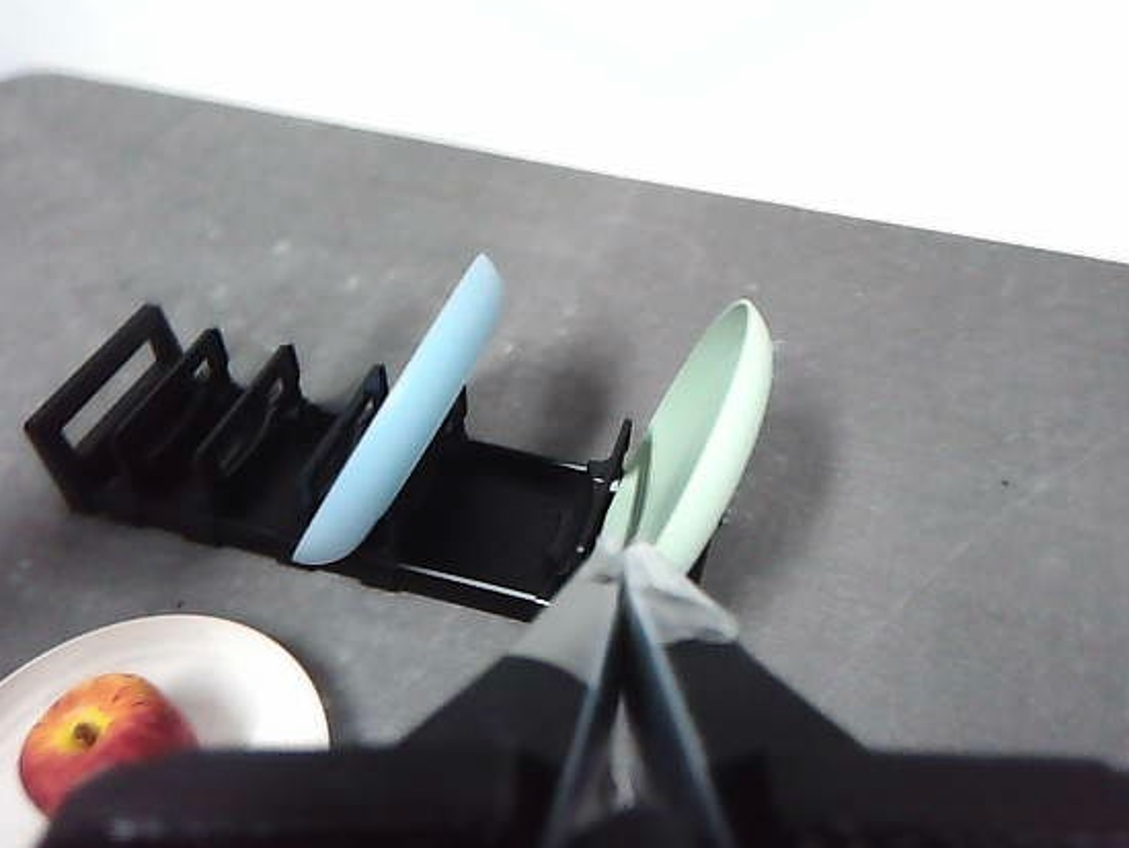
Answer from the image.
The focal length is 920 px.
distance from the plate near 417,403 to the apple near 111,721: 0.200 m.
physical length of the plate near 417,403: 0.177 m.
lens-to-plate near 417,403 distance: 0.434 m.
